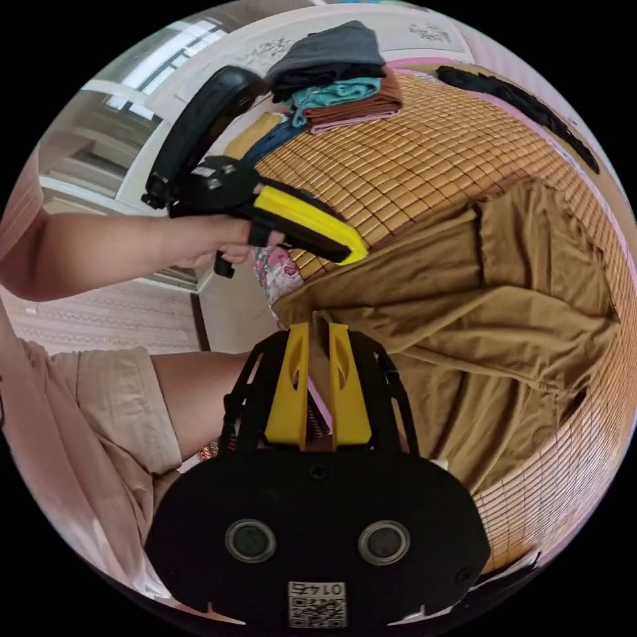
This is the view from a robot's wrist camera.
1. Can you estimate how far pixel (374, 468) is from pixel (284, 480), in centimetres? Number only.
2.6
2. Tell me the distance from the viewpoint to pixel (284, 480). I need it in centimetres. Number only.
4.1
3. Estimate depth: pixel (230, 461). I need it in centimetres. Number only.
4.4
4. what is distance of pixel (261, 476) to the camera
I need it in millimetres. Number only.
41
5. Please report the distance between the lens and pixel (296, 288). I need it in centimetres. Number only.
29.3
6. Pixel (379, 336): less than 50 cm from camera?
Yes
